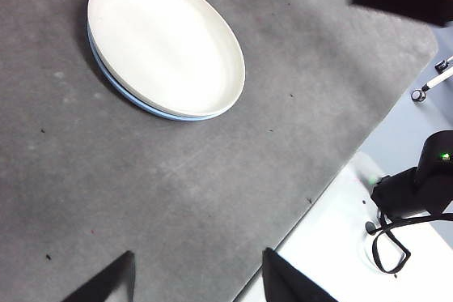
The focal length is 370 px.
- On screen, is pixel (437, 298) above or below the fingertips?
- below
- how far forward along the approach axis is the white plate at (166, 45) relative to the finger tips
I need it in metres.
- 0.386 m
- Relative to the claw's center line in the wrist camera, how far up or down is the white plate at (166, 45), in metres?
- 0.058 m up
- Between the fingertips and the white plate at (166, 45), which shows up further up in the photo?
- the white plate at (166, 45)
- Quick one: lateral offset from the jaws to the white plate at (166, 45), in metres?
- 0.044 m left
